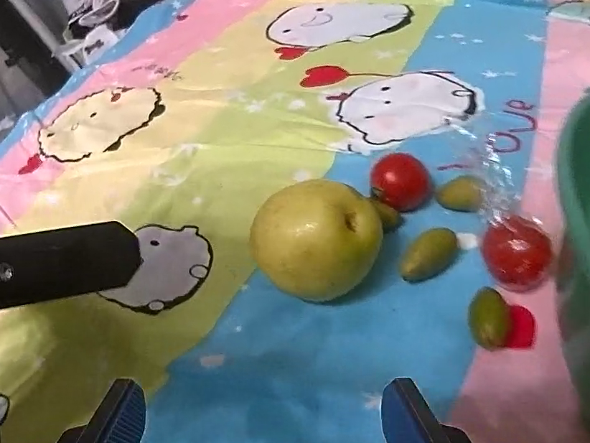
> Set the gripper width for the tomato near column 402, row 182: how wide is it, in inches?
1.3 inches
